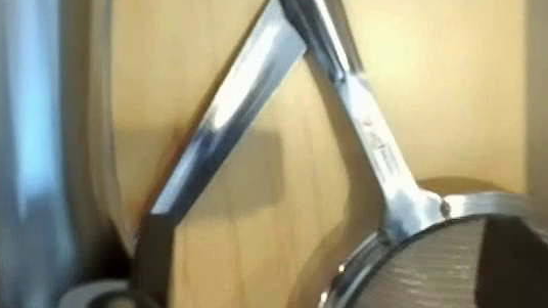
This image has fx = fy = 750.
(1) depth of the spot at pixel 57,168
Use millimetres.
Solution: about 132 millimetres
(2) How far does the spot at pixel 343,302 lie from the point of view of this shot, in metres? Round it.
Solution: about 0.23 metres
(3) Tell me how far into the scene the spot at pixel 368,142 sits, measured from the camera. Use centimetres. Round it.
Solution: about 23 centimetres
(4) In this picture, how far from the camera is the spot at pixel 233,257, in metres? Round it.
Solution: about 0.22 metres
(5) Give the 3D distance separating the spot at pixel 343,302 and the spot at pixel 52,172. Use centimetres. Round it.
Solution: about 12 centimetres
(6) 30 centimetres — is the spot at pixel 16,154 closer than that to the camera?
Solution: yes
